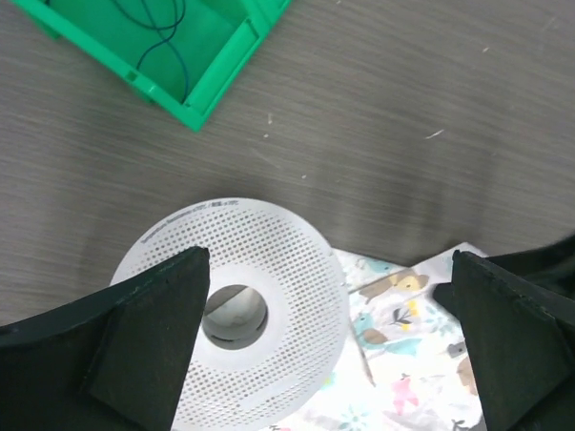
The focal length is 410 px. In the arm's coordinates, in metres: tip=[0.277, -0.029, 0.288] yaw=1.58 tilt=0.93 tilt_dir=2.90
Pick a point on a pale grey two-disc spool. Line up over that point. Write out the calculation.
Pale grey two-disc spool: pixel (251, 383)
Where the gripper would land: (255, 230)
Error right in the picture ≈ -0.003 m
Error up in the picture ≈ -0.130 m
Picture right, in the arm's axes = (cos(yaw), sin(yaw)) = (cos(1.58), sin(1.58)) = (-0.009, 1.000)
Picture up, in the arm's axes = (-sin(yaw), cos(yaw)) = (-1.000, -0.009)
Move = error right · picture right + error up · picture up = -0.003 · (-0.009, 1.000) + (-0.130) · (-1.000, -0.009) = (0.130, -0.002) m
Target = tip + move = (0.277, -0.029) + (0.130, -0.002) = (0.407, -0.031) m
Length of the move = √(0.130² + (-0.002)²) = 0.130 m
Already lined up (within 0.02 m)? 0.130 ≥ 0.02, so no
